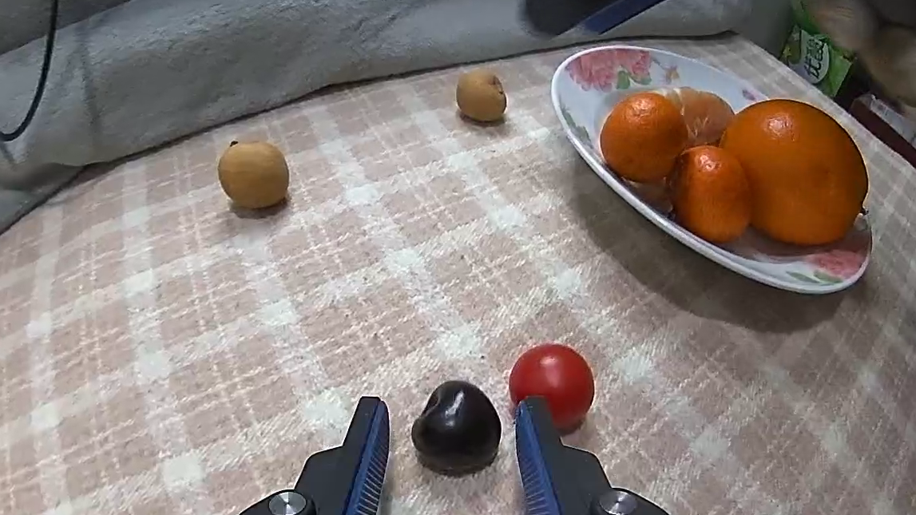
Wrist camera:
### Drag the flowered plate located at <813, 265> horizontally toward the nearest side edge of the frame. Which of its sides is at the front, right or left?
Right

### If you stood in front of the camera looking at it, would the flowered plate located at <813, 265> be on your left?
Yes

